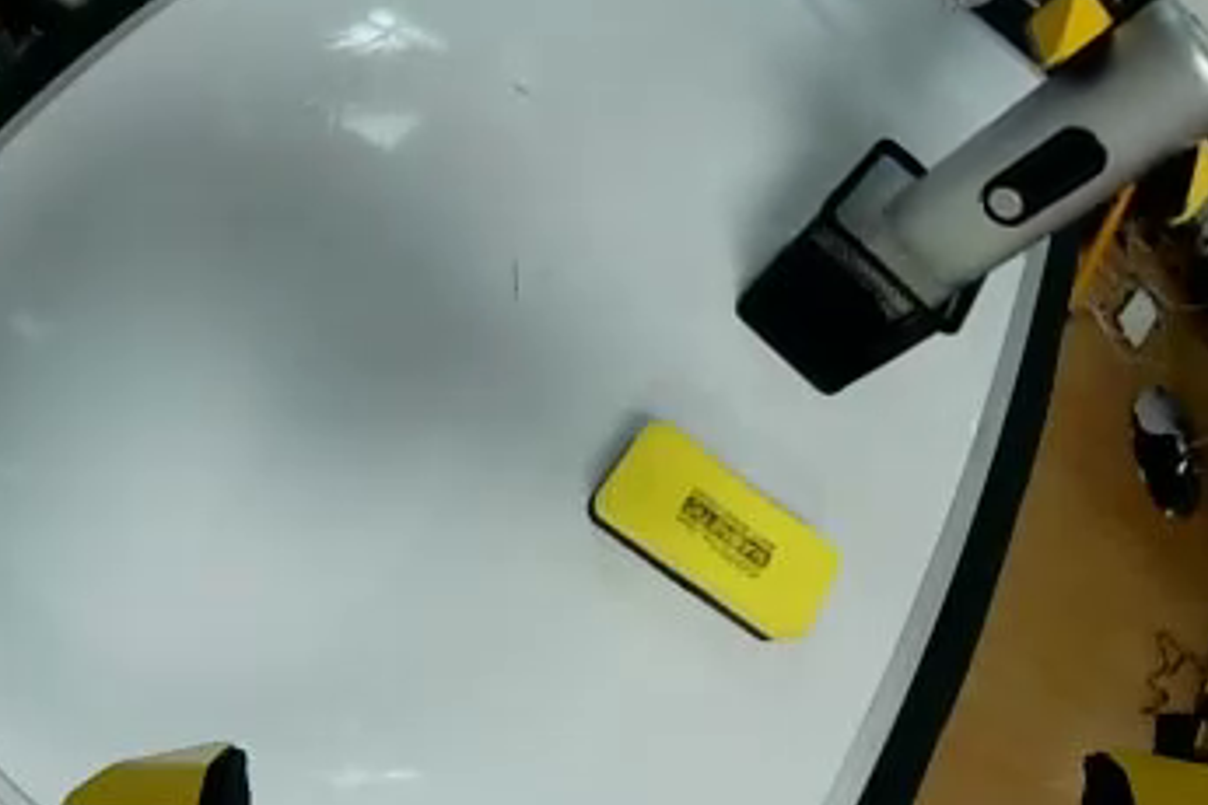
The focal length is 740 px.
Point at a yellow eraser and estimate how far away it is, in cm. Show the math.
Pixel: (667, 498)
Edge pixels: (620, 462), (819, 612)
Apparent size = √((819 − 620)² + (612 − 462)²) = 249 px
Physical size ≈ 10.9 cm
Distance = focal length × physical size ÷ apparent size = 740 × 10.9 ÷ 249 = 32.4 cm
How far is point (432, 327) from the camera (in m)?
0.322
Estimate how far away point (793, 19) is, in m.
0.477
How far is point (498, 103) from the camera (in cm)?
37.0
